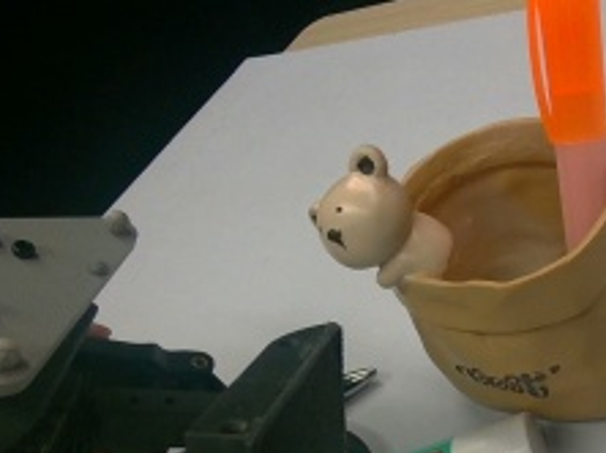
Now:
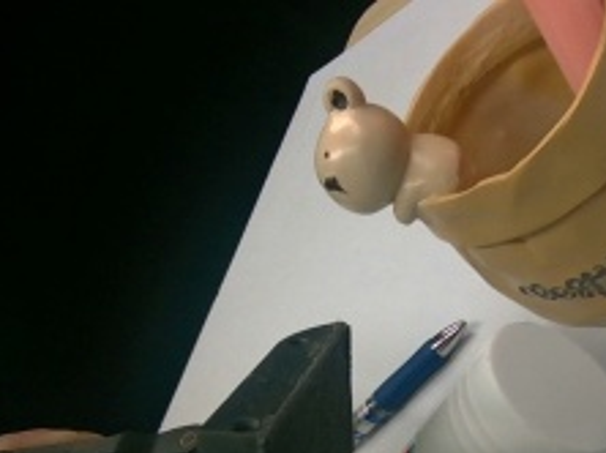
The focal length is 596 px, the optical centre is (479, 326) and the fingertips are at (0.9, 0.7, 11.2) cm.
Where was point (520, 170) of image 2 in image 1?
[514, 286]
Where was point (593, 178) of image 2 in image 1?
[568, 309]
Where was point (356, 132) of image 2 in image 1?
[373, 198]
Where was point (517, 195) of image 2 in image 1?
[502, 303]
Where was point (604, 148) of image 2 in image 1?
[584, 289]
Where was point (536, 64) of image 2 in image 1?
[522, 177]
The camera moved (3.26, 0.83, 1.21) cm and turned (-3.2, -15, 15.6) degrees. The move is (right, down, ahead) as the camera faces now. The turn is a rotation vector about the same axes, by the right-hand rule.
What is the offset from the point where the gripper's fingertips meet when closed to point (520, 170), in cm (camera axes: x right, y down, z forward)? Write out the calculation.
Match in image 1: (514, 286)
Lens distortion: small
Without the rotation = (514, 286) rotated by (3.2, 15, -15.6) degrees = (658, 219)
Parallax in x = 658 - 520 = 138 px
Pixels from centre = 658 - 479 = 179 px
Depth = (focal length · move right - pixels from centre · move ahead) / parallax = (596 · 3.26 - 179 · 1.21) / 138 = (1942.96 - 216.59) / 138 = 1726.37 / 138 = 12.5 cm
Right of the camera = (x - centre x) · depth / focal length = (520 - 479) · 12.5 / 596 = 0.9 cm
Down from the camera = (y - centre y) · depth / focal length = (170 - 326) · 12.5 / 596 = -3.3 cm
From the fingertips = (right, down, depth) - fingertips = (0.9, -3.3, 12.5) - (0.9, 0.7, 11.2) = (0.0, -4.0, 1.3) cm
Between the fingers? no
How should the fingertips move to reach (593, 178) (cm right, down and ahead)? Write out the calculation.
Match in image 1: (568, 309)
Lens distortion: small
Without the rotation = (568, 309) rotated by (3.2, 15, -15.6) degrees = (723, 226)
Parallax in x = 723 - 593 = 130 px
Pixels from centre = 723 - 479 = 244 px
Depth = (focal length · move right - pixels from centre · move ahead) / parallax = (596 · 3.26 - 244 · 1.21) / 130 = (1942.96 - 295.24) / 130 = 1647.72 / 130 = 12.7 cm
Right of the camera = (x - centre x) · depth / focal length = (593 - 479) · 12.7 / 596 = 2.4 cm
Down from the camera = (y - centre y) · depth / focal length = (178 - 326) · 12.7 / 596 = -3.2 cm
From the fingertips = (right, down, depth) - fingertips = (2.4, -3.2, 12.7) - (0.9, 0.7, 11.2) = (1.5, -3.9, 1.5) cm
Between the fingers? no
